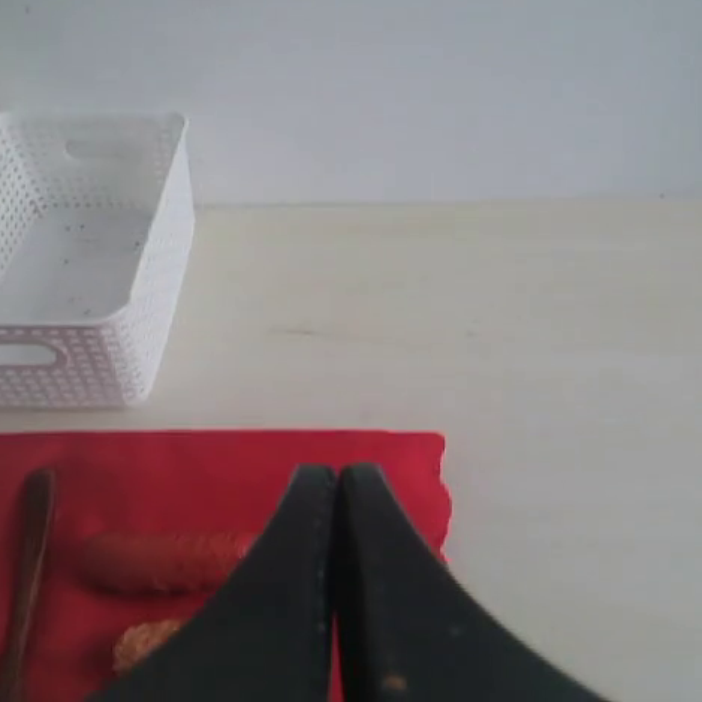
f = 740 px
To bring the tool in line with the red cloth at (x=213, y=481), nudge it left.
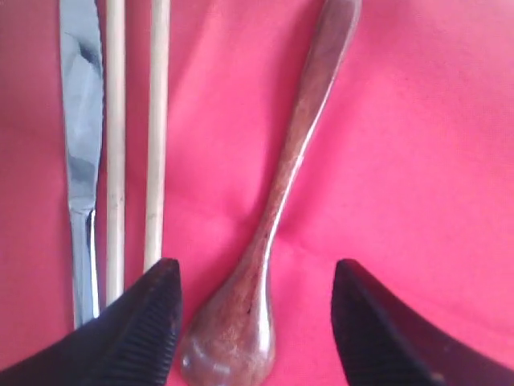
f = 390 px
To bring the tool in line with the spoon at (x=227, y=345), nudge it left.
